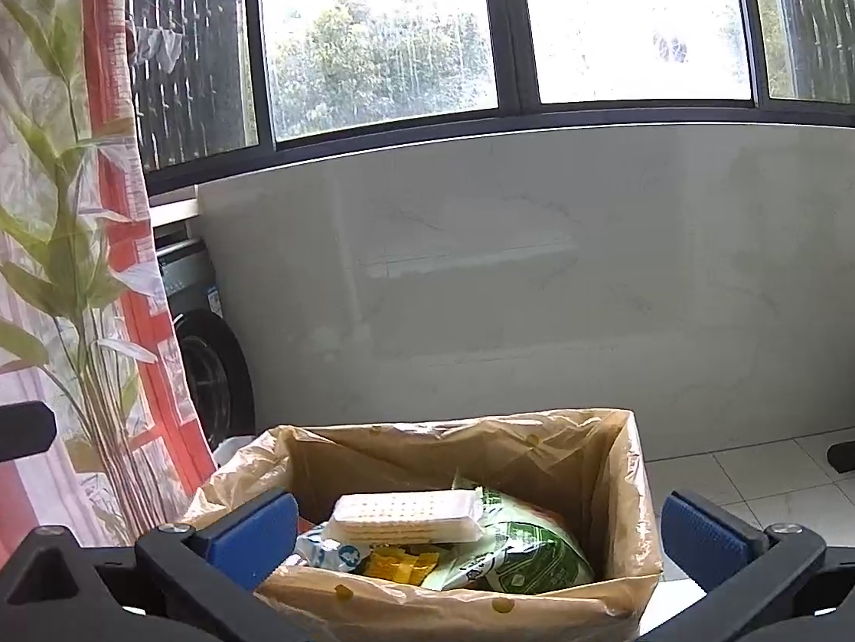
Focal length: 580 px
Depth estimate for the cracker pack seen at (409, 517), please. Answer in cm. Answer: 36.6 cm
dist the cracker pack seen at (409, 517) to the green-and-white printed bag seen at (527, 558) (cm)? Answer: 8.2 cm
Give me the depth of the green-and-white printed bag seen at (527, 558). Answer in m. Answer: 0.351 m
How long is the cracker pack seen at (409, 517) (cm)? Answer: 10.3 cm
